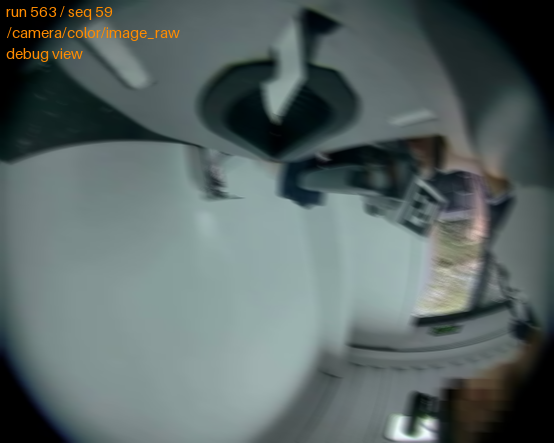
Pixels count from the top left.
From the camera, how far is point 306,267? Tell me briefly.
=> 73.5 centimetres from the camera.
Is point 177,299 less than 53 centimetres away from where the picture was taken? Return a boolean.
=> true
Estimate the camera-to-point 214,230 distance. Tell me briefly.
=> Roughly 34.4 centimetres from the viewpoint.
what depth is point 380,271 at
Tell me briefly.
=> It's 80.0 centimetres away.
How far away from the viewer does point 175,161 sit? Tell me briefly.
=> 26.8 centimetres or so.
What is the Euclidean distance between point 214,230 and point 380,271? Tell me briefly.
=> Roughly 111.8 centimetres.
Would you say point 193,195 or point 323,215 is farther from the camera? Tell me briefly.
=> The farther one is point 323,215.
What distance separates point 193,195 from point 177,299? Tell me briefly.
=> Roughly 25.9 centimetres.
